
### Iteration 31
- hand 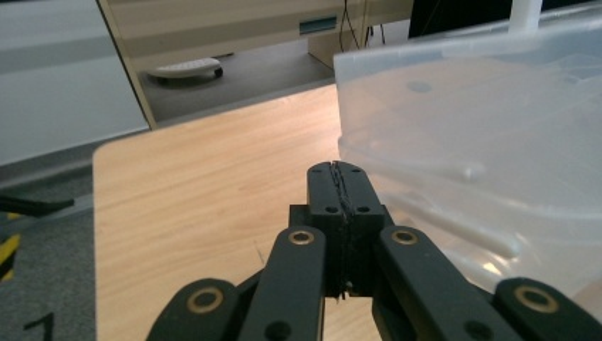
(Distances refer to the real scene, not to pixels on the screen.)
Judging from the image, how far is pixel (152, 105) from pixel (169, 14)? Roughly 59 cm.
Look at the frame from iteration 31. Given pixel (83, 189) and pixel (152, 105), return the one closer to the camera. Pixel (83, 189).
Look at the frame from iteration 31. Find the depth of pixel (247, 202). Roughly 36 cm.

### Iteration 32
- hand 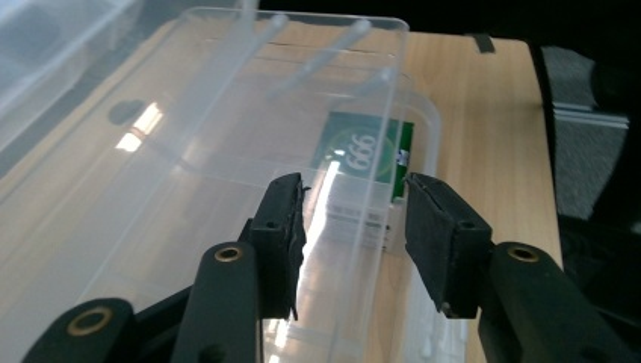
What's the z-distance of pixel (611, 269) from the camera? Roughly 36 cm.
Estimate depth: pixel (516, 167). Roughly 34 cm.
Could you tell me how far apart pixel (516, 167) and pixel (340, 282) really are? Roughly 22 cm.
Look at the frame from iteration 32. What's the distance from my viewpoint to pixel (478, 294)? Roughly 8 cm.
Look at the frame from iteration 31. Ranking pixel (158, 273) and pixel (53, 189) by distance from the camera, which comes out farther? Pixel (53, 189).
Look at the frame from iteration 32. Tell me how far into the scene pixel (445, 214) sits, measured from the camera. Roughly 8 cm.
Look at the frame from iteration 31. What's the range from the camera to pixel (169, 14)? Roughly 120 cm.
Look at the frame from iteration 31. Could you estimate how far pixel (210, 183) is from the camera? Roughly 39 cm.
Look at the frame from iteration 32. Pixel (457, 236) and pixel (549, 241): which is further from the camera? Pixel (549, 241).
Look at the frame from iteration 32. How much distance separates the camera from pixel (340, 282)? Roughly 28 cm.
